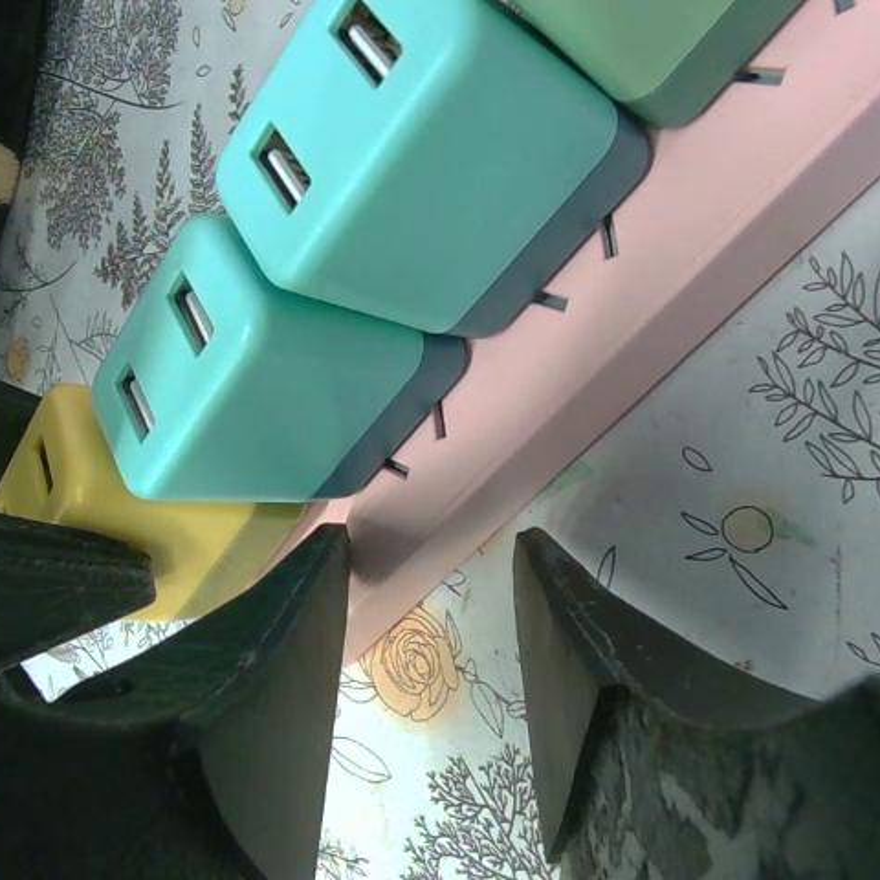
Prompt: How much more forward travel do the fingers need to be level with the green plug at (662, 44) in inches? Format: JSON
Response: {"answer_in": 0.6}

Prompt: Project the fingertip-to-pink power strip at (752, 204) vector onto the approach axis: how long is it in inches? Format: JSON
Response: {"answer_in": 0.5}

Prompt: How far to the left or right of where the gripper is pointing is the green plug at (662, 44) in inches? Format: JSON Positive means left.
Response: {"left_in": -1.1}

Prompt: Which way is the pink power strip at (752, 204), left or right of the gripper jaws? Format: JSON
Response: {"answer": "right"}

